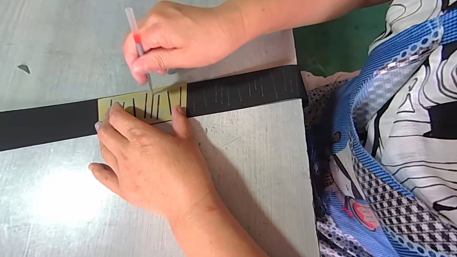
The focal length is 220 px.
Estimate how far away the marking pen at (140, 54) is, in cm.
23.8
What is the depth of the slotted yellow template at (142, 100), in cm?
28.7
